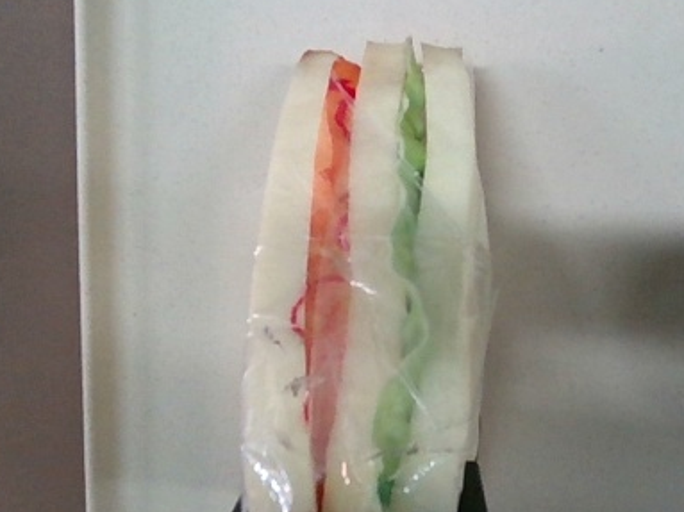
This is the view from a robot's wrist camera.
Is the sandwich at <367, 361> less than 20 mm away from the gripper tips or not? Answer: no
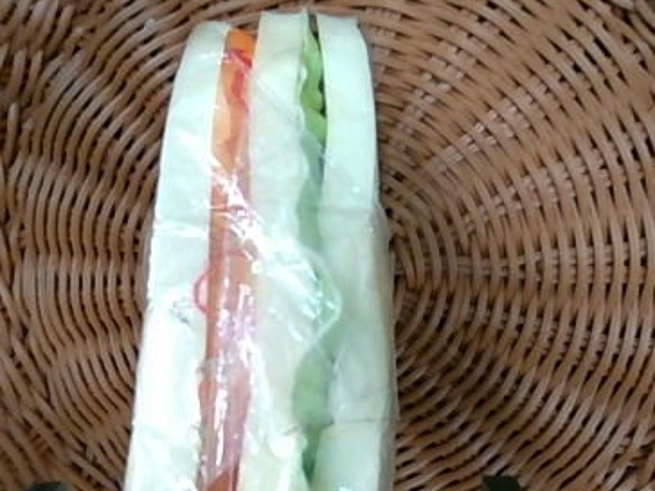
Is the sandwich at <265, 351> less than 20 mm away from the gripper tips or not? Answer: no
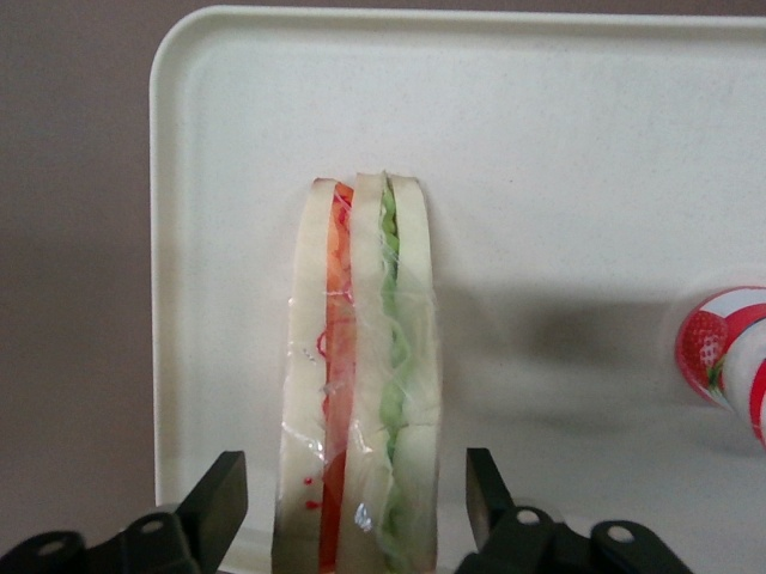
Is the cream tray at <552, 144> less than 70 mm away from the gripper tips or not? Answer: no
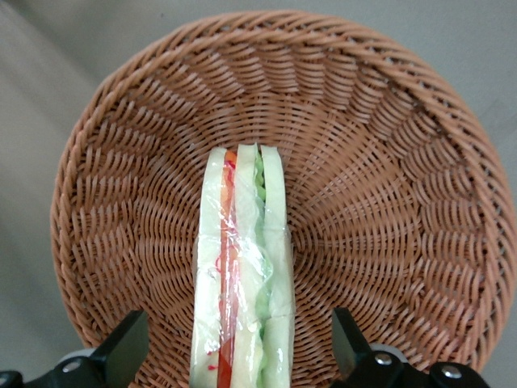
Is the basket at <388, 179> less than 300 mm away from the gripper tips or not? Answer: yes
